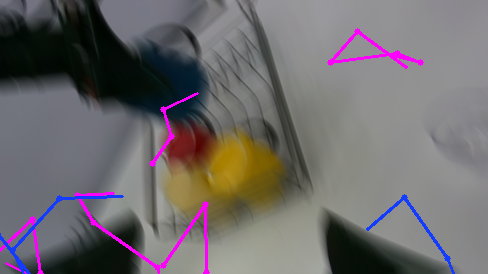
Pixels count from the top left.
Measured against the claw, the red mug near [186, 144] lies left.
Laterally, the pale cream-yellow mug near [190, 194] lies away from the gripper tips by 5.9 cm left.
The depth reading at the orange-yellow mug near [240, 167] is 40.8 cm.
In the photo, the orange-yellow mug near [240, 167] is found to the right of the gripper.
